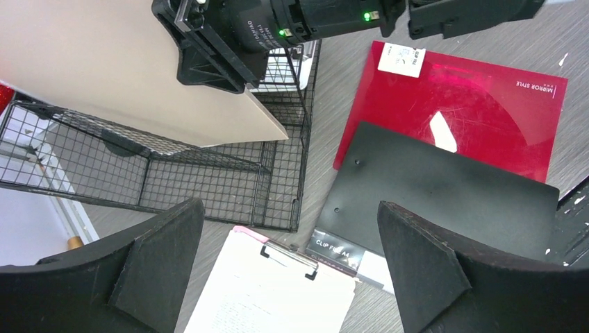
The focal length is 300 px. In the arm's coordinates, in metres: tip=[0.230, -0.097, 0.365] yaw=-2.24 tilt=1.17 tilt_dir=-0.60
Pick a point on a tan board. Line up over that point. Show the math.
Tan board: at (89, 51)
Spot straight below the gripper: (328, 240)
Error right in the image ~ -0.179 m
Error up in the image ~ 0.143 m
Image right, in the arm's axes = (cos(yaw), sin(yaw)) = (cos(-2.24), sin(-2.24)) = (-0.620, -0.784)
Image up, in the arm's axes = (-sin(yaw), cos(yaw)) = (0.784, -0.620)
Move = error right * image right + error up * image up = -0.179 * (-0.620, -0.784) + 0.143 * (0.784, -0.620) = (0.223, 0.052) m
New position = tip + move = (0.230, -0.097) + (0.223, 0.052) = (0.453, -0.045) m
Length of the move = sqrt(0.223**2 + 0.052**2) = 0.229 m
Lined up before moving (within 0.02 m)? 0.229 >= 0.02, so no
